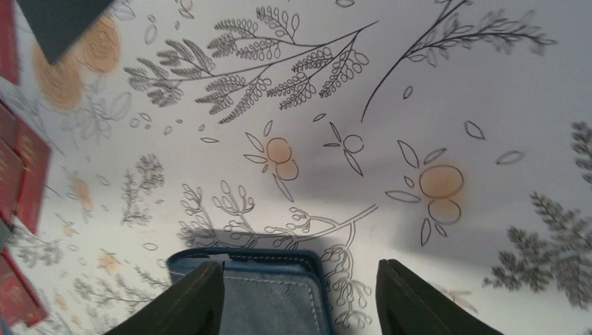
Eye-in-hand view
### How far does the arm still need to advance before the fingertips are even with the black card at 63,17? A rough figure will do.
9 centimeters.

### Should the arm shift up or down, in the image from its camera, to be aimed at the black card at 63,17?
Up.

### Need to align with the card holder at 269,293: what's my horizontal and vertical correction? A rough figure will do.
1 centimeter left, 3 centimeters down.

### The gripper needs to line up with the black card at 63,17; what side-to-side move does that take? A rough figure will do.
12 centimeters left.

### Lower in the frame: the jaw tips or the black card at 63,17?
In the frame, the jaw tips appear lower than the black card at 63,17.

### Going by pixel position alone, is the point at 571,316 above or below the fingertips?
The point at 571,316 appears below the fingertips in the image.

